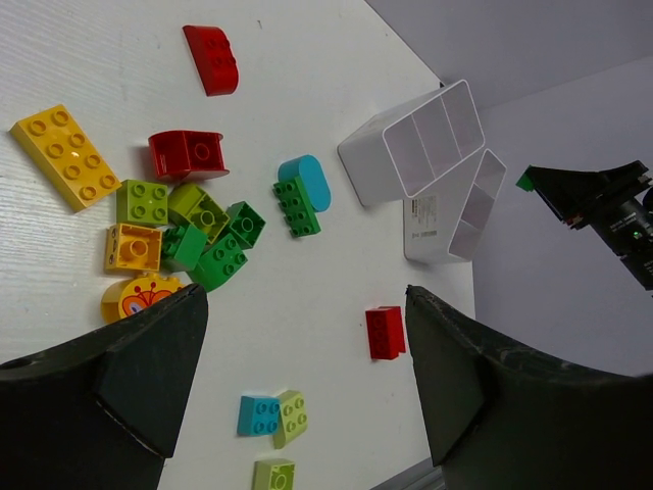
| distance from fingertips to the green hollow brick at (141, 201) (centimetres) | 20.2 |
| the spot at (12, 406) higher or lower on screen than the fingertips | lower |
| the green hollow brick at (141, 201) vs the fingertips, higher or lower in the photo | higher |
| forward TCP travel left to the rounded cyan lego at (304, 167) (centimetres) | 25.2 |
